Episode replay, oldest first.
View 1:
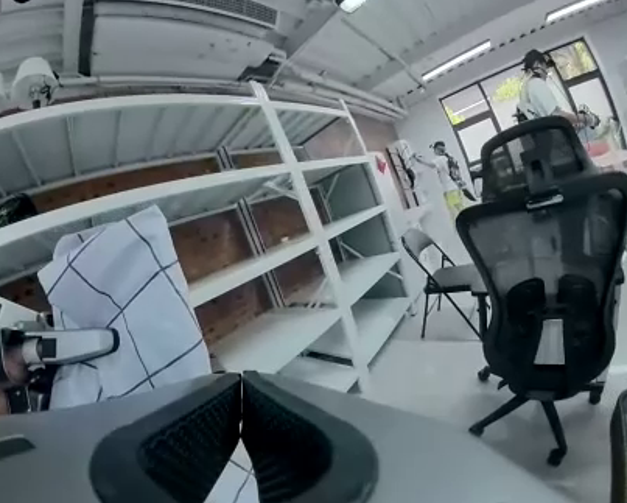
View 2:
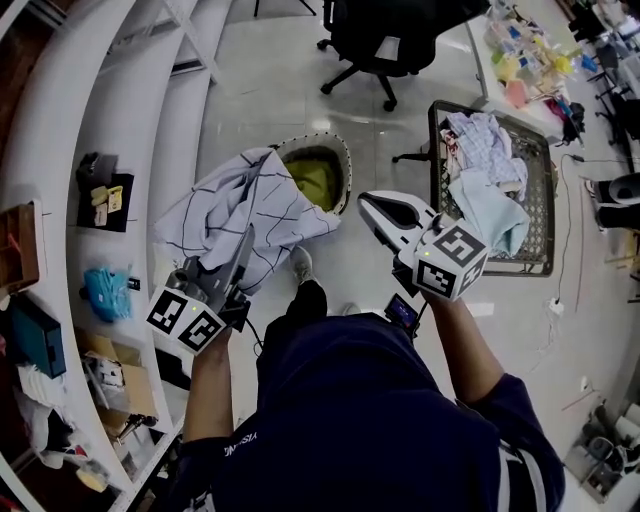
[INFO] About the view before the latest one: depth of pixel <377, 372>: 1.5 m
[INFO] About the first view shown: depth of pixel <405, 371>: 1.5 m
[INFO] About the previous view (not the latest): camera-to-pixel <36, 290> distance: 0.6 m
